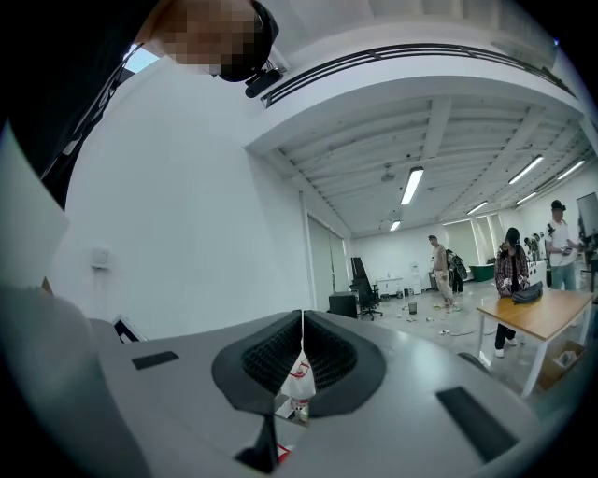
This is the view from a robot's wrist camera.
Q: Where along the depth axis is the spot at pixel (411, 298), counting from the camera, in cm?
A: About 397.1 centimetres.
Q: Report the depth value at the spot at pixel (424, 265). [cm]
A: About 400.2 centimetres.
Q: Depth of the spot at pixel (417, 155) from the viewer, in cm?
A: About 154.7 centimetres.
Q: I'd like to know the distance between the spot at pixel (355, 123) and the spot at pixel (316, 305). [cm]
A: About 229.8 centimetres.
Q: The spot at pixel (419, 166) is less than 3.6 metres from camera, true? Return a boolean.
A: True
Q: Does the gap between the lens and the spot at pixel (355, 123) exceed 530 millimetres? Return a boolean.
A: True
